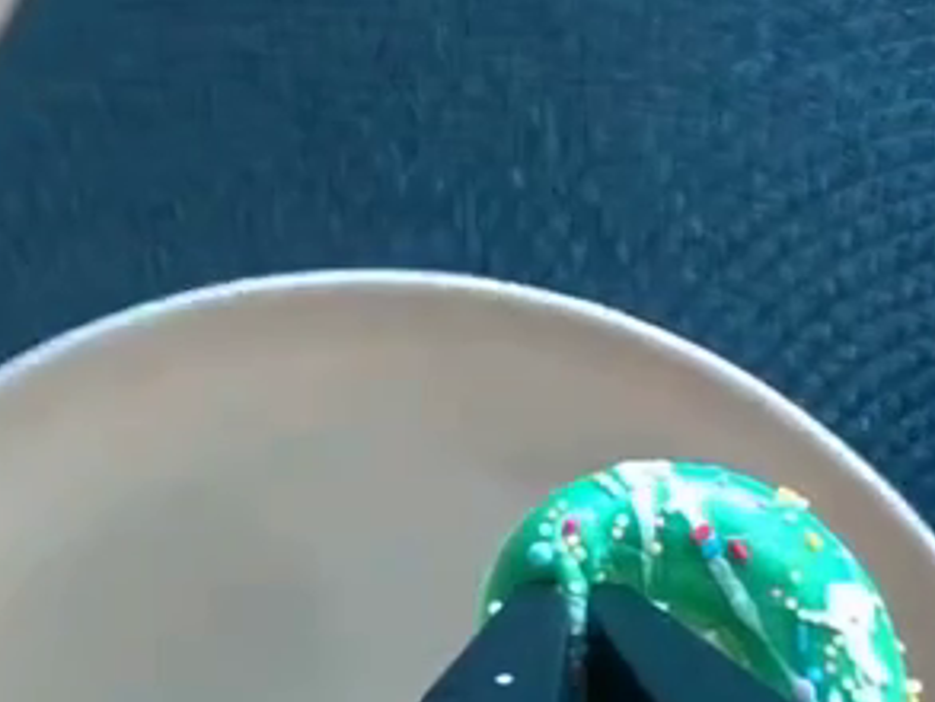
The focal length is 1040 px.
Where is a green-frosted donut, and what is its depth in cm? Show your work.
Position in the image: (674, 528)
Opposite edges: (533, 511), (902, 648)
Span in the image = √((902 − 533)² + (648 − 511)²) = 394 px
Actual span ≈ 3.9 cm
Distance = focal length × actual span ÷ span in the image = 1040 × 3.9 ÷ 394 = 10.3 cm
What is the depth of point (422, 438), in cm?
14.8
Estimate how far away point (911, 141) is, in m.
0.163
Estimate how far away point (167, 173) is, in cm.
16.5
